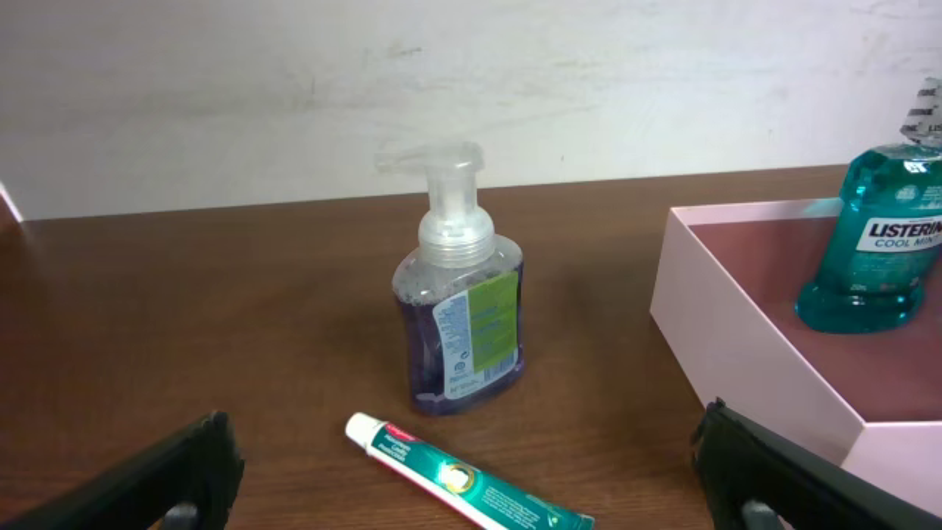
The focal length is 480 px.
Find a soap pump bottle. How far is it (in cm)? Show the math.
Pixel: (459, 274)
Opposite edges: (393, 286), (521, 269)
Apparent size = √((521 − 393)² + (286 − 269)²) = 129 px
Actual size ≈ 7.2 cm
Depth = focal length × actual size / apparent size = 480 × 7.2 / 129 = 26.8 cm
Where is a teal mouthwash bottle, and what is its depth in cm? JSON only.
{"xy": [861, 296], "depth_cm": 32.8}
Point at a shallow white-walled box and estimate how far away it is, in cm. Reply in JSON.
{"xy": [855, 383], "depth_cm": 31.1}
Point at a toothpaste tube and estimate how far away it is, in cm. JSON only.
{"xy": [489, 501], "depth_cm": 24.0}
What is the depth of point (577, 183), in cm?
61.8
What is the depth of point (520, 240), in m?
0.496
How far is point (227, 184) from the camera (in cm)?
59.6
